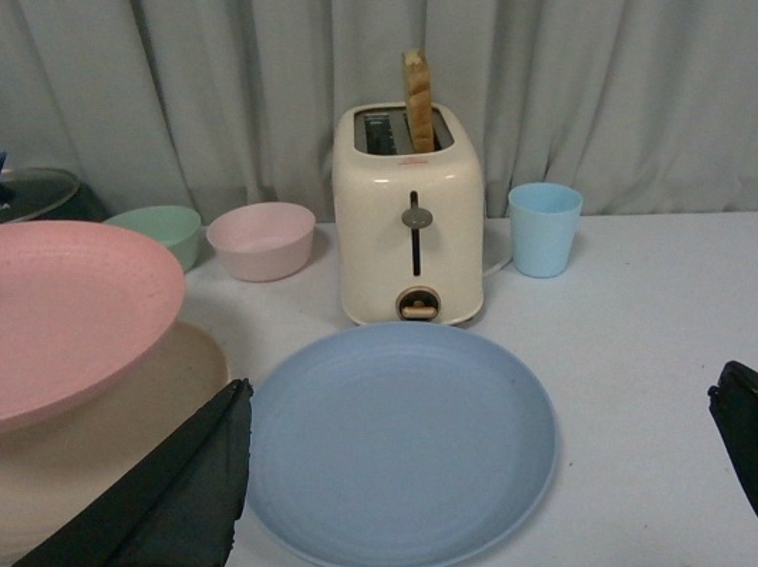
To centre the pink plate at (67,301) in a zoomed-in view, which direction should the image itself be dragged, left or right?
right
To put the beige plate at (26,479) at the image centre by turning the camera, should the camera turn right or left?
left
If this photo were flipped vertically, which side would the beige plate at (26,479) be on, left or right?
left
